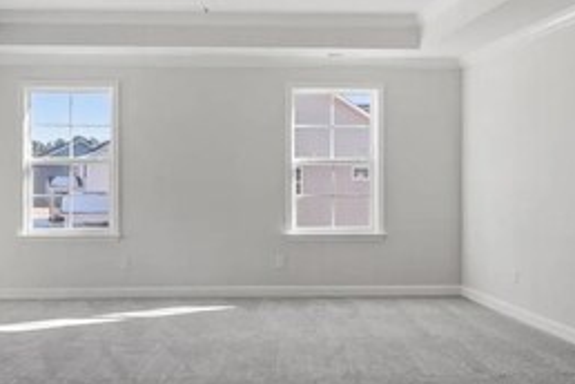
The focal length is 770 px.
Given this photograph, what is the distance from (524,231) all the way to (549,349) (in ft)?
4.49

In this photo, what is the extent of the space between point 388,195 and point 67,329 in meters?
3.58

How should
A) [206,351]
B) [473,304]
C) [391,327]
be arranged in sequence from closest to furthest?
[206,351]
[391,327]
[473,304]

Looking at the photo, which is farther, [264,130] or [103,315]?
[264,130]

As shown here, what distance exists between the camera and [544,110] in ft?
20.6

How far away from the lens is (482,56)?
24.6 feet

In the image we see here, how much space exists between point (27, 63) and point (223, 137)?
208cm

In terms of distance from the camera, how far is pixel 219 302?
7.42m

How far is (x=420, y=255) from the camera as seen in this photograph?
26.3ft

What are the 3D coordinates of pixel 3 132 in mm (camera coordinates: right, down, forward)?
(-2830, -587, 7428)

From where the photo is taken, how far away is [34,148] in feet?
24.9

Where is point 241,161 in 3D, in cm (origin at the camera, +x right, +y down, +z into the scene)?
(-48, -31, 780)

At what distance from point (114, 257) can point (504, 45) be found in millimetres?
4209

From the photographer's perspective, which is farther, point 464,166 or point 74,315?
point 464,166

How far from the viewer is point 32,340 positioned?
5563 mm

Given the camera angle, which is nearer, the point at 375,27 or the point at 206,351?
the point at 206,351

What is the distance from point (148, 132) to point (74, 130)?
29.7 inches

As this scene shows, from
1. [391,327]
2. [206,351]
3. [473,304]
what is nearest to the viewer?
[206,351]

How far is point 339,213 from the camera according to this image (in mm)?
8053

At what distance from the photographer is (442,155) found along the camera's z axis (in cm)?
806

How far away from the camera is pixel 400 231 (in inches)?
315

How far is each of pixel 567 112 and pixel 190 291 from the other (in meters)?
3.92

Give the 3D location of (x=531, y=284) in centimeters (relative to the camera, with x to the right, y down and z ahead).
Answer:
(199, 76, 648)
